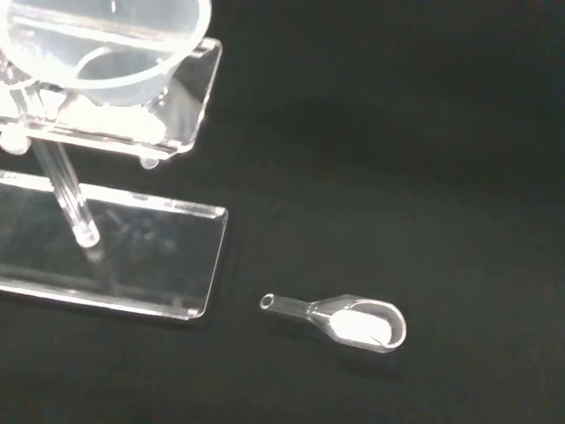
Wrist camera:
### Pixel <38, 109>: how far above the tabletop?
180 millimeters

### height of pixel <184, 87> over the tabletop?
183 millimeters

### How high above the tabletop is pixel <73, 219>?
42 millimeters

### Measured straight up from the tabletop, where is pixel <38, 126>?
178 millimeters

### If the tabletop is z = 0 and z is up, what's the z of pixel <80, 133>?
180 millimeters

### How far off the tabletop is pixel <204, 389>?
0 millimeters

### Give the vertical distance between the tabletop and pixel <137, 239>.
0 millimeters

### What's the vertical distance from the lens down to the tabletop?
378 millimeters

